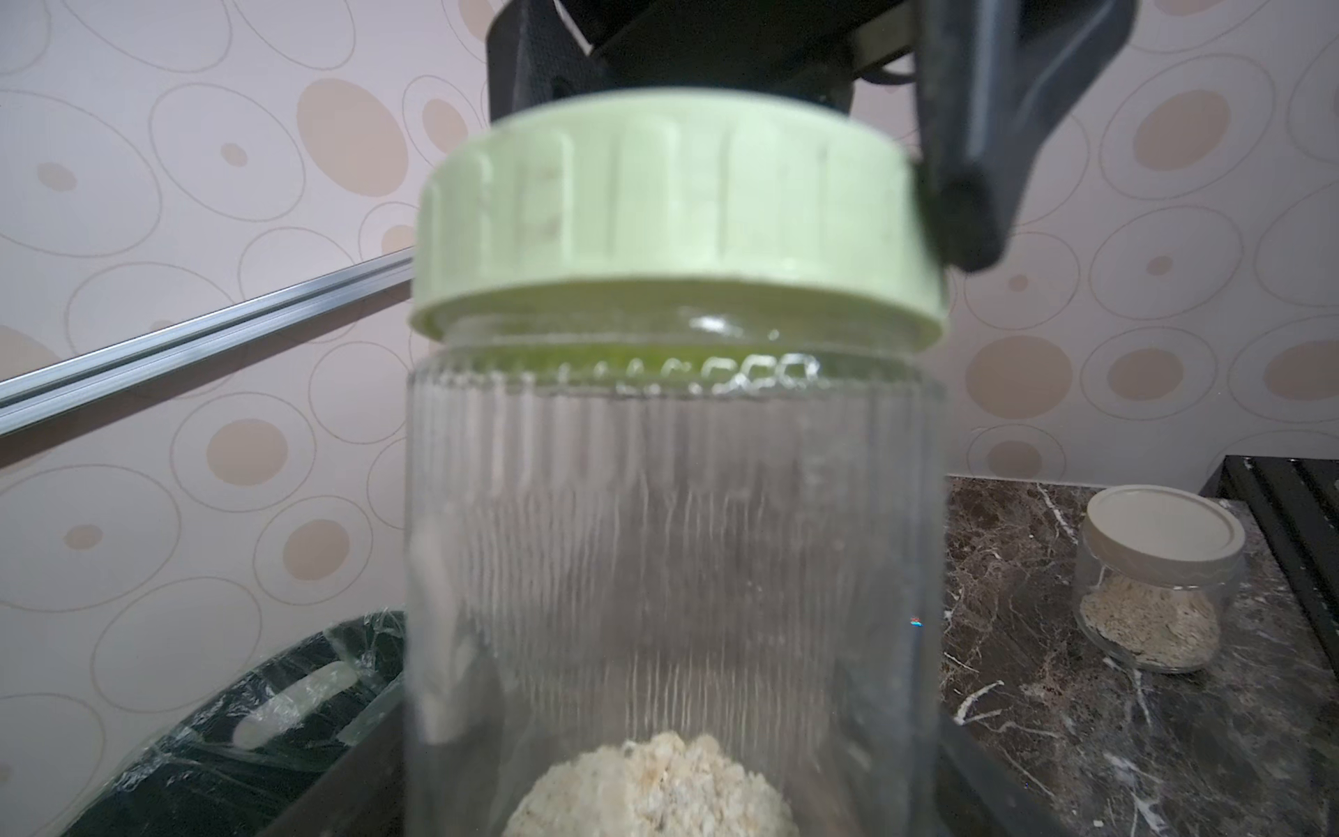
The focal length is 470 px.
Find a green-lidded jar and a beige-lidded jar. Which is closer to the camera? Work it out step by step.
Green-lidded jar: pixel (671, 257), depth ~ 4.2 cm
Beige-lidded jar: pixel (1160, 565), depth ~ 32.2 cm
Depths: 4.2 < 32.2
Closer to the camera: green-lidded jar
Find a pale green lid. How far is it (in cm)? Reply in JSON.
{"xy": [648, 184], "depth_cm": 4.2}
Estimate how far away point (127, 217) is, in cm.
37.3
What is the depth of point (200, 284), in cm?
40.9
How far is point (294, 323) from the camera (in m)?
0.434
